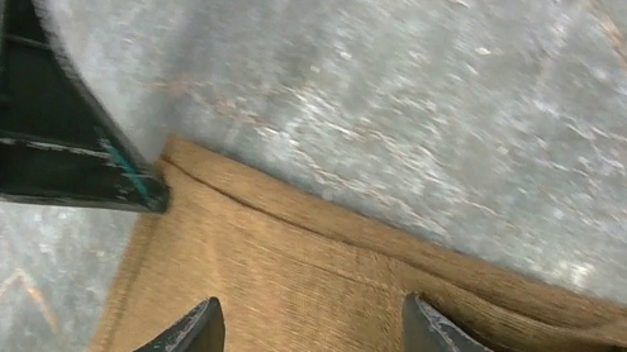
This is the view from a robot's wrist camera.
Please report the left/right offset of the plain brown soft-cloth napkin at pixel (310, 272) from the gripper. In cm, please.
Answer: Left 0.1 cm.
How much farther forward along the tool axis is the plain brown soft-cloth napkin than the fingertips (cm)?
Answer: About 3.9 cm.
